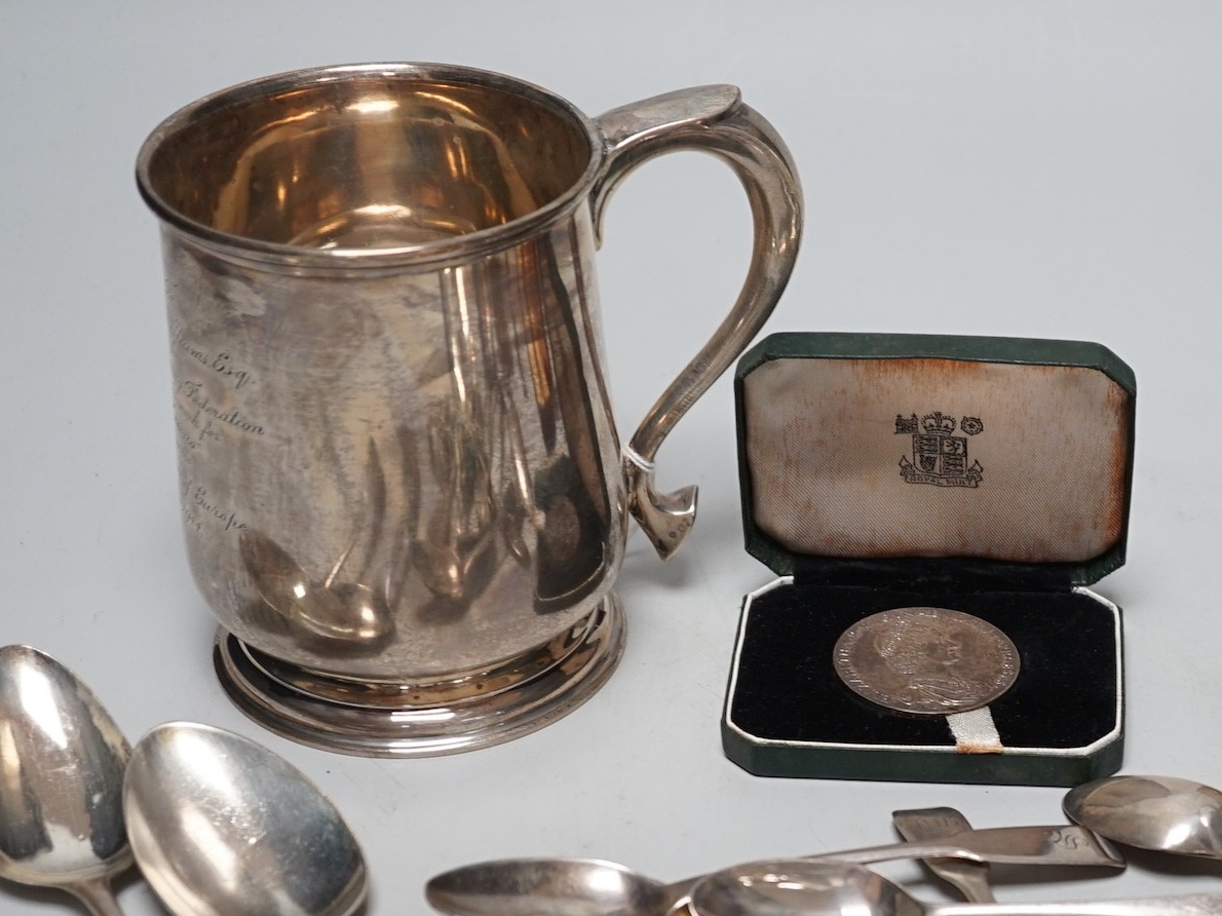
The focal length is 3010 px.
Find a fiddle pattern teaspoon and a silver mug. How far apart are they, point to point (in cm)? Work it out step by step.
Fiddle pattern teaspoon: at (303, 904), depth ≈ 58.4 cm
Silver mug: at (423, 389), depth ≈ 58.7 cm
Difference in the image plane ≈ 10.3 cm
Depth difference = 58.7 − 58.4 = 0.3 cm
Straight-line distance = √(difference in the image plane² + depth difference²) = √(10.3² + 0.3²) = 10.3 cm
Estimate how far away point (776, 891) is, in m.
0.58
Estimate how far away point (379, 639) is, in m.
0.62
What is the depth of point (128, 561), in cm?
70.3
